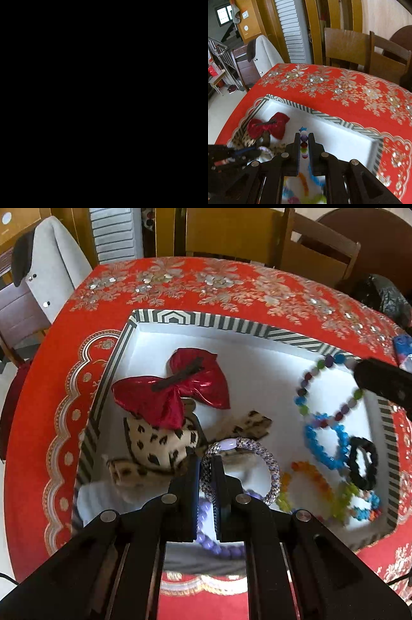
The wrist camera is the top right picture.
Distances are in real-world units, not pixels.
point x=330, y=163 / point x=308, y=41 distance ... 106.9 centimetres
point x=285, y=124 depth from viewpoint ... 23.5 centimetres
depth at point x=339, y=78 ... 34.3 centimetres
point x=237, y=152 distance from lens ... 11.9 centimetres
point x=330, y=163 depth estimate ... 6.1 centimetres
measured depth of point x=308, y=41 ... 88.2 centimetres
point x=233, y=74 depth ... 157.8 centimetres
spatial distance point x=237, y=152 to point x=285, y=124 ... 13.8 centimetres
